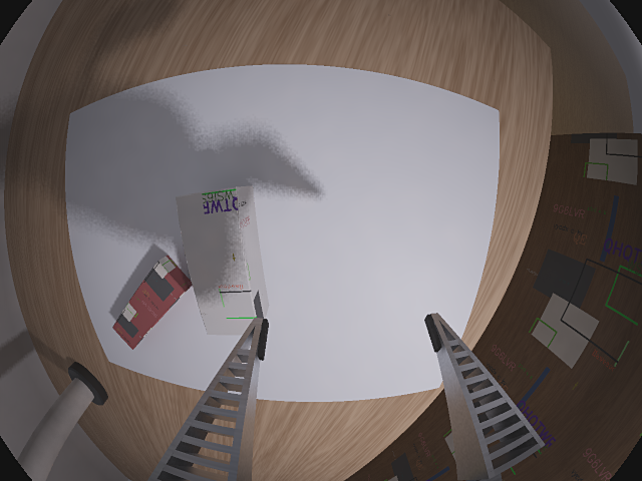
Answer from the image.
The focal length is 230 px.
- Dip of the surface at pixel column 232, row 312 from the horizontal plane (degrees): 0
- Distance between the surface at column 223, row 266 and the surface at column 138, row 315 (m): 0.126
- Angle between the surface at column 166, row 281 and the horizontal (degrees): 1
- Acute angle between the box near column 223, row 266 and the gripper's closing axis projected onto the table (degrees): 86
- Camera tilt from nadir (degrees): 15
